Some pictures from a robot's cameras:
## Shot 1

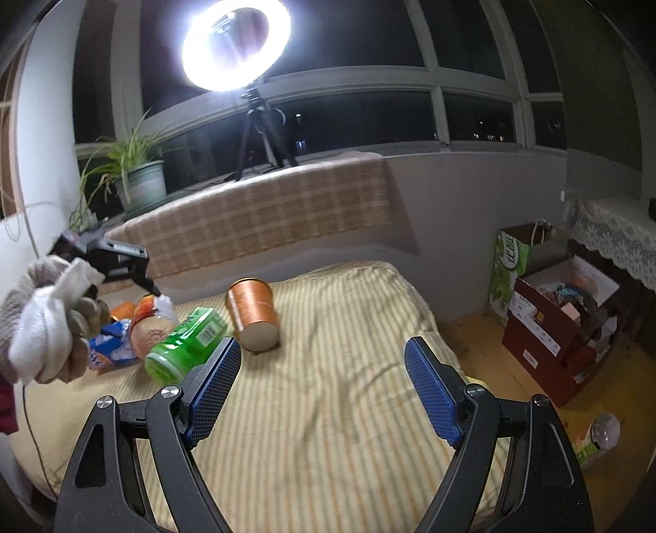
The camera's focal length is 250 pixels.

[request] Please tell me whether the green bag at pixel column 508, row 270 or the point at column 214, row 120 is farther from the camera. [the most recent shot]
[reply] That would be the point at column 214, row 120.
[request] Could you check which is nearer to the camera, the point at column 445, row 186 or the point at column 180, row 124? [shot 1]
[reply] The point at column 445, row 186 sits closer.
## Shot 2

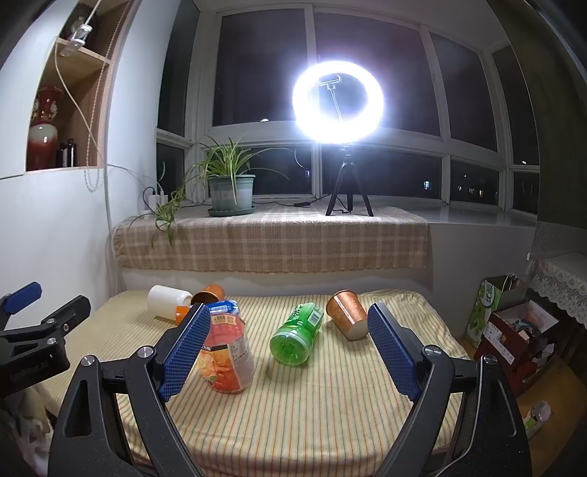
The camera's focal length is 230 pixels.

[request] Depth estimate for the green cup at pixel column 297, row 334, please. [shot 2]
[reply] It's 31.7 centimeters away.
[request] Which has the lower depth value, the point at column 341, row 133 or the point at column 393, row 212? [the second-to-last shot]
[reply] The point at column 393, row 212 is nearer.
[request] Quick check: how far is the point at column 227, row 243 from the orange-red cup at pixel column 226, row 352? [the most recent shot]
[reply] roughly 33.4 centimeters
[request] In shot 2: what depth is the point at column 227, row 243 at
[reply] Depth: 54.4 centimeters.
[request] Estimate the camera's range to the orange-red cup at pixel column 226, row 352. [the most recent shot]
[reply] 24.7 centimeters, roughly.
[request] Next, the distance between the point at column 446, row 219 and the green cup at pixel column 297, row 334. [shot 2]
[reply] About 59.2 centimeters, straight-line.
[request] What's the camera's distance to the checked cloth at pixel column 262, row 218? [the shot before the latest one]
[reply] Roughly 42.3 centimeters from the viewpoint.
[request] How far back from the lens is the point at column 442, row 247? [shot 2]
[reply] 53.6 centimeters or so.
